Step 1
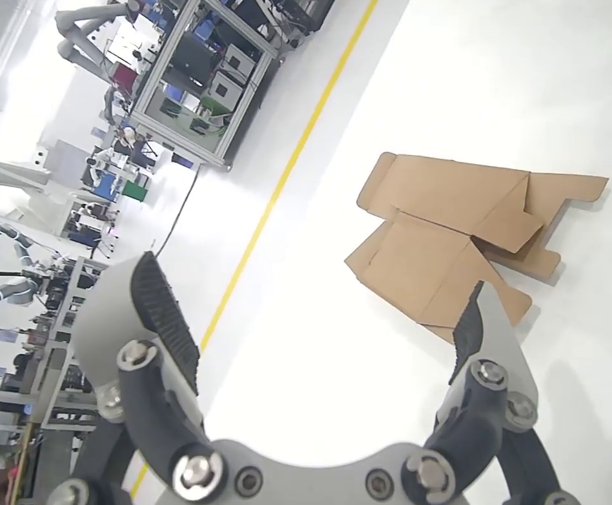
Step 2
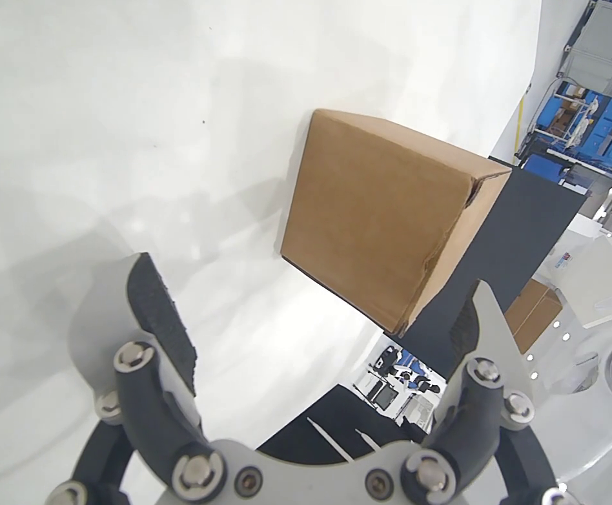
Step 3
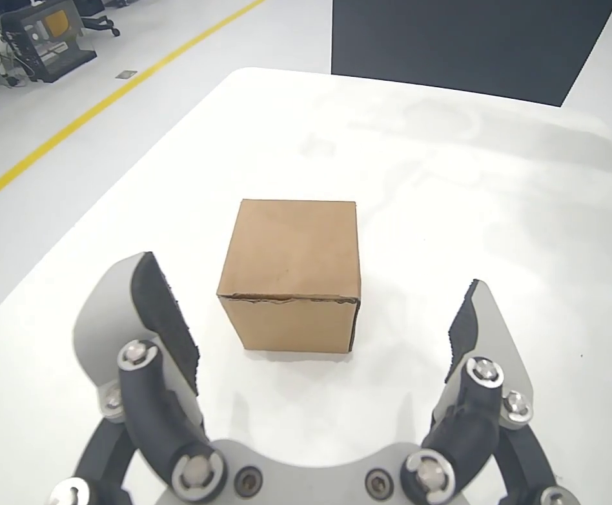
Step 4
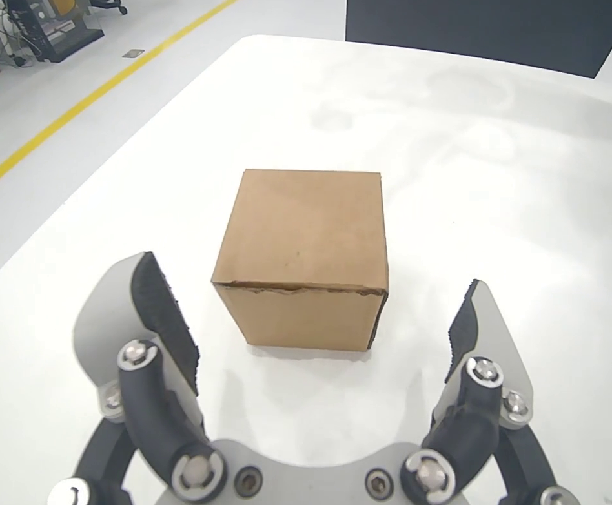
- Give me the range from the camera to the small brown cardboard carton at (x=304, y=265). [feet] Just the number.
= 0.5
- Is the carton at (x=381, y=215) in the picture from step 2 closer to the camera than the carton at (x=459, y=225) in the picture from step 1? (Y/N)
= Y.
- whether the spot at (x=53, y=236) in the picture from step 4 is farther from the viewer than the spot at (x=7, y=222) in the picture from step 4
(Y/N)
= N.
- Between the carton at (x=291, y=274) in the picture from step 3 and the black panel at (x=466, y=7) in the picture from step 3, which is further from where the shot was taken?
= black panel
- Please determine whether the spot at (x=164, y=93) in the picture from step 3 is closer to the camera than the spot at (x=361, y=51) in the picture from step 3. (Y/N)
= N.
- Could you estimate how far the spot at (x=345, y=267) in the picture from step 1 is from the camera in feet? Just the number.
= 1.3
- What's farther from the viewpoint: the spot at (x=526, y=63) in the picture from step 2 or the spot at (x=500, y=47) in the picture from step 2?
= spot at (x=526, y=63) in the picture from step 2
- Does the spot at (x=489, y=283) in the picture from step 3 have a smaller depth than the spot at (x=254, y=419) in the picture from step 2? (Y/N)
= Y.
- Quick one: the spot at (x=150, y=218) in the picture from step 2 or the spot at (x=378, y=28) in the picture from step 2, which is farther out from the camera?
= spot at (x=378, y=28) in the picture from step 2
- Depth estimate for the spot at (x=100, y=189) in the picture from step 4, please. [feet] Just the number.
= 1.0
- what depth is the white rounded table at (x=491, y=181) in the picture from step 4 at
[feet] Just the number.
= 0.9
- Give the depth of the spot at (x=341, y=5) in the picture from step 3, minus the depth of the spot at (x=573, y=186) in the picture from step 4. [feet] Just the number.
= 2.1
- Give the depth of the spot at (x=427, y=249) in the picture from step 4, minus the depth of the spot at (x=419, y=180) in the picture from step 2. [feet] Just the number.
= 0.4
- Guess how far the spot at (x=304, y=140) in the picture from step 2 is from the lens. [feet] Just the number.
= 0.5
